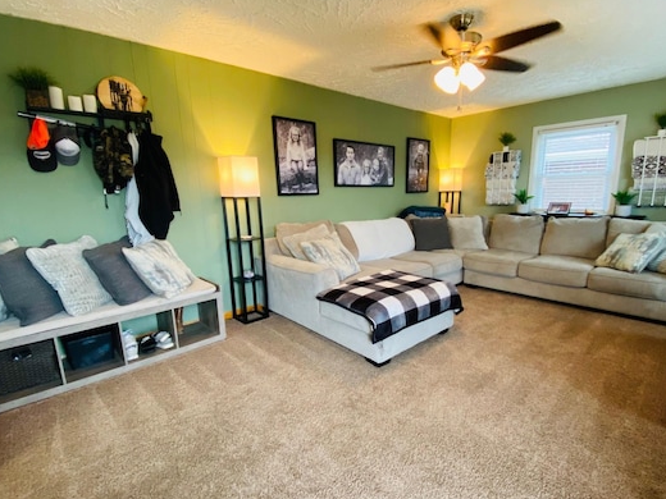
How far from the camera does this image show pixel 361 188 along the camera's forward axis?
450cm

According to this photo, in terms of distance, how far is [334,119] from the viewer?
13.5 feet

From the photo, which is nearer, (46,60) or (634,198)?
(46,60)

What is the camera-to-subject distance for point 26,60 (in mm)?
2470

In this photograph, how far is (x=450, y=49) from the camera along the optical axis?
2.40 m

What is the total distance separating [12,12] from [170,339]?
2436 millimetres

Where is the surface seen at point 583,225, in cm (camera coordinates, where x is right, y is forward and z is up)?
(294, 374, 27)

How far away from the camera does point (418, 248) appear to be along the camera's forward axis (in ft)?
14.4

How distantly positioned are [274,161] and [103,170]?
1.54 meters

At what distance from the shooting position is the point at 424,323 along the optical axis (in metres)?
2.60

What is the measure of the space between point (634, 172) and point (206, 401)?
16.2ft

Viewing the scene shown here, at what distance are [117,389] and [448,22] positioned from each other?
3402 mm

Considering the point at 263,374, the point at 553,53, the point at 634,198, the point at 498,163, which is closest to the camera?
the point at 263,374

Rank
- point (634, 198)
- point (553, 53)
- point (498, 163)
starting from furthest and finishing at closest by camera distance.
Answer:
1. point (498, 163)
2. point (634, 198)
3. point (553, 53)

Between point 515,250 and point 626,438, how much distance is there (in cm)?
294

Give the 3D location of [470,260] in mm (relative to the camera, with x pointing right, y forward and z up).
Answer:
(1734, 4068, -145)

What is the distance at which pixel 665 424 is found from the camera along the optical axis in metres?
1.62

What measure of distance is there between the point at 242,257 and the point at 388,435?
2400 millimetres

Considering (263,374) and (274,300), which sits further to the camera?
(274,300)

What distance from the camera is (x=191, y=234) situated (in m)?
3.25

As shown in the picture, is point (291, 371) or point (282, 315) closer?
point (291, 371)

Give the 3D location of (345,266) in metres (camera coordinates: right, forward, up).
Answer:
(0.12, 3.12, -0.17)

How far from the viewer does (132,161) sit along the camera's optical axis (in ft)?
9.10
